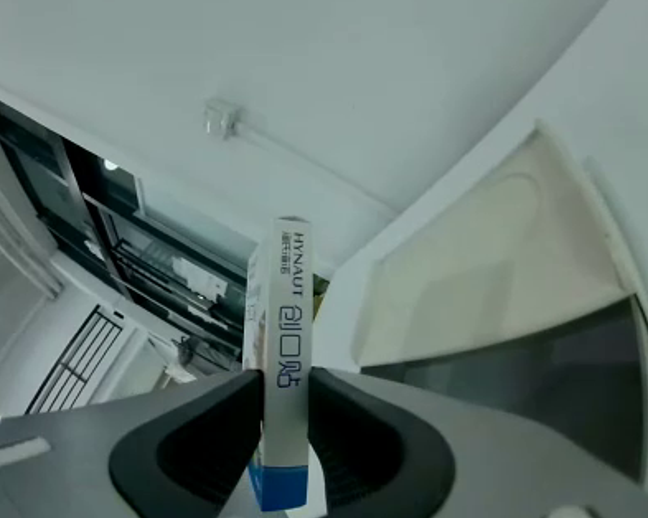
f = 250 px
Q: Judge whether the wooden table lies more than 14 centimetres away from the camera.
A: wooden table not found
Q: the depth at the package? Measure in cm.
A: 10.5
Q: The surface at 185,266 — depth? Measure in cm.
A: 192.0
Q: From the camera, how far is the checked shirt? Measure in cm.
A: no checked shirt in view
